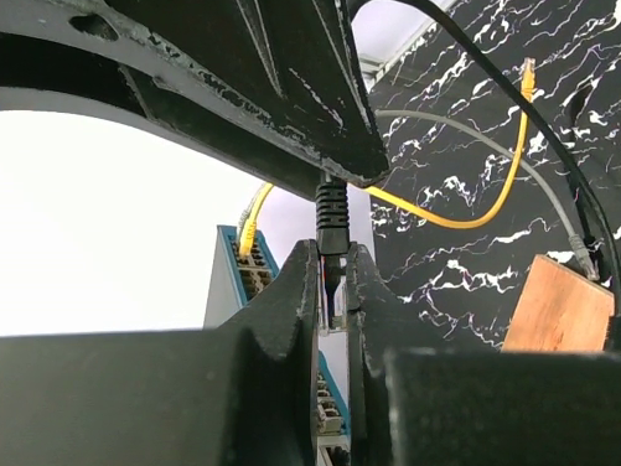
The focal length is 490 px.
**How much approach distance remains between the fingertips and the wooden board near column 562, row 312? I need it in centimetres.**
12.9 centimetres

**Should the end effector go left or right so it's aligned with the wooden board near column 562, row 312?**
right

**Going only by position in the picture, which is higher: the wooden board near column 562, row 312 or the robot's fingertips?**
the robot's fingertips

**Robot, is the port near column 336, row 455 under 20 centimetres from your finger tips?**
yes

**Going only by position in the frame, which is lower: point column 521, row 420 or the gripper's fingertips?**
point column 521, row 420

